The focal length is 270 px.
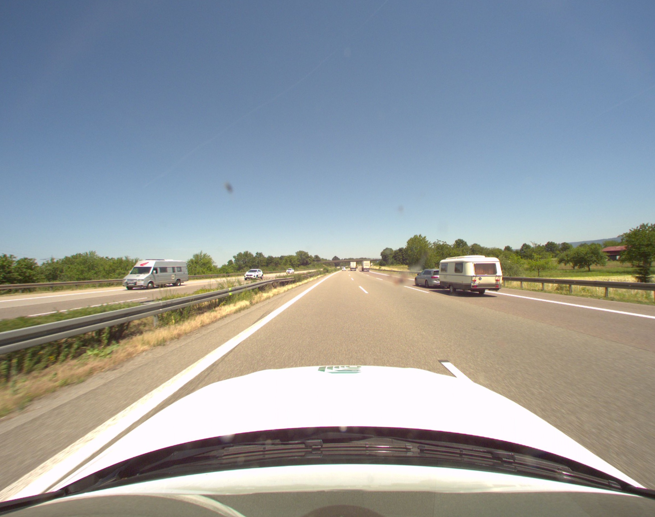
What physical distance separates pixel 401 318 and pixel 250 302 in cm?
665

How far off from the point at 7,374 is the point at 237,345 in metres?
3.15

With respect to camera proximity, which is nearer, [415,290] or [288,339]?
[288,339]

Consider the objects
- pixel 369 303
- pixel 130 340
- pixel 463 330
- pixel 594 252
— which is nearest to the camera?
pixel 130 340

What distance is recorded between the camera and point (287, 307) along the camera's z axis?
34.1ft

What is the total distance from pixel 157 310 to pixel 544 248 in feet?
246

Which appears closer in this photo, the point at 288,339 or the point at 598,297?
the point at 288,339

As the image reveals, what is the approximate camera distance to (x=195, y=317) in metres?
8.49

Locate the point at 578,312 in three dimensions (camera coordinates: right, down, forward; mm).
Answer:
(8406, 1771, 8534)

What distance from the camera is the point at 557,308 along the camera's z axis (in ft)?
30.5

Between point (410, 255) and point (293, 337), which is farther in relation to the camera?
point (410, 255)

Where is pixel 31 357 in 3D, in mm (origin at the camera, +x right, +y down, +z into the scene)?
(-4496, 1494, 4163)

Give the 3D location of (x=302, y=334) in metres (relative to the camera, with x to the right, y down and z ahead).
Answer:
(-0.57, 1.73, 6.10)

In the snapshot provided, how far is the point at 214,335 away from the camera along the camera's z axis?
20.4 feet

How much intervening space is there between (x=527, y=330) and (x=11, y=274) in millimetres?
34880

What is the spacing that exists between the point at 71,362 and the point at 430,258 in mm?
57664

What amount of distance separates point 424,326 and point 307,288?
13700mm

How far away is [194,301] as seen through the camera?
8449 millimetres

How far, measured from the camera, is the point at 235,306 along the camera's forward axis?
10.8m

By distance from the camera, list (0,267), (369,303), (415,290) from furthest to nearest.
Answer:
(0,267) → (415,290) → (369,303)

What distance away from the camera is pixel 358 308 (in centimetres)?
1005

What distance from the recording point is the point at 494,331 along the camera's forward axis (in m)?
6.02

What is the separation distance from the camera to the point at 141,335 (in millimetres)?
5766
